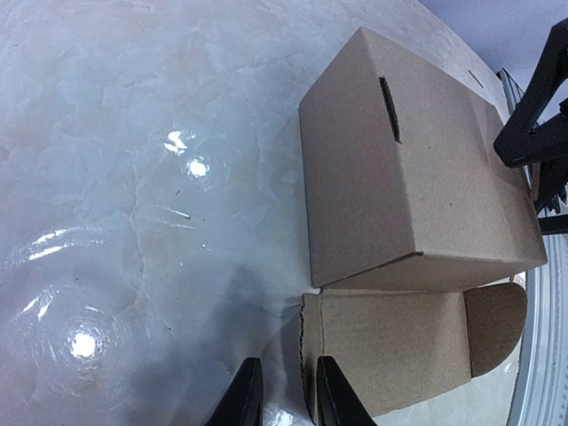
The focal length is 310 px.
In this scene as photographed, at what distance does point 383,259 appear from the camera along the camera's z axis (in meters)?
0.093

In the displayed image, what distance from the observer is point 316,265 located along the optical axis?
131mm

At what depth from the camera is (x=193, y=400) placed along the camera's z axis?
0.314 feet

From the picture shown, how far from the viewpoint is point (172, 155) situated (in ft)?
0.417

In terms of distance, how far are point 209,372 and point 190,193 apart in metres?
0.070

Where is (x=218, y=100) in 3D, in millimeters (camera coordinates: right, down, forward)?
(-33, -56, 148)

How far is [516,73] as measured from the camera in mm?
449

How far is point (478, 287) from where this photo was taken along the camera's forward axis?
160 mm

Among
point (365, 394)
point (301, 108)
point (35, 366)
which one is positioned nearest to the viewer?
point (35, 366)

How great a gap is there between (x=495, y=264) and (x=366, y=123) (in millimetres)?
76

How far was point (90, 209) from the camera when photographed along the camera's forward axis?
105 mm

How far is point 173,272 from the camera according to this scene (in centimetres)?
11.0

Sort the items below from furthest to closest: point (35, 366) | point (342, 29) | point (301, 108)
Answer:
1. point (342, 29)
2. point (301, 108)
3. point (35, 366)

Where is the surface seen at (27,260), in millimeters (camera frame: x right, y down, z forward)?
(-94, 17, 87)

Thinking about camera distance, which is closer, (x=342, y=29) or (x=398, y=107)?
(x=398, y=107)

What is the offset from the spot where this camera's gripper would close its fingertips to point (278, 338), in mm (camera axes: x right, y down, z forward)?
(-4, -1, 23)

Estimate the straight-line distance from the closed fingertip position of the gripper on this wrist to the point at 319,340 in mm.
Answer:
31

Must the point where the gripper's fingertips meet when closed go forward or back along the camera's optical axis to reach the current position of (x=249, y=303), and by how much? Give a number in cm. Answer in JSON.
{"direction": "forward", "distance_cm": 2.4}

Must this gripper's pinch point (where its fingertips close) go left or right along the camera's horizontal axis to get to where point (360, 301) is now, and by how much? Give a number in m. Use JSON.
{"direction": "right", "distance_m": 0.033}

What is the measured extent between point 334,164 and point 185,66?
95mm

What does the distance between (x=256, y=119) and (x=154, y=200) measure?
0.217ft

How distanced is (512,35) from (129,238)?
25.00 inches

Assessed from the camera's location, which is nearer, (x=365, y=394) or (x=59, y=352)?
(x=59, y=352)

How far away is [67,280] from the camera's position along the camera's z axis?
92 mm

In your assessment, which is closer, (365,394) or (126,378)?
(126,378)

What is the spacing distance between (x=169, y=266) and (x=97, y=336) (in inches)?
1.51

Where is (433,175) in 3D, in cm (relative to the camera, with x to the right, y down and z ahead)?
(5.0, -1.3, 9.7)
